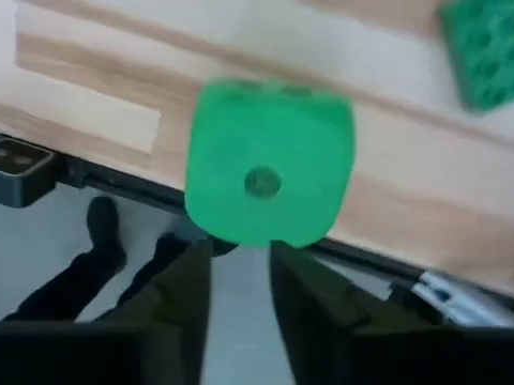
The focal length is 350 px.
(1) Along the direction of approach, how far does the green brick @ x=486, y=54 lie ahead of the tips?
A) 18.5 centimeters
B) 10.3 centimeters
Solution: B)
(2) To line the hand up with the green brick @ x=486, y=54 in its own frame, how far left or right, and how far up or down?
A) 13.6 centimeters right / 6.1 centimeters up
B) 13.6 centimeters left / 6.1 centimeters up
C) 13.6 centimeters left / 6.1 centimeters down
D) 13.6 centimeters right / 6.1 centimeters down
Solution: A)
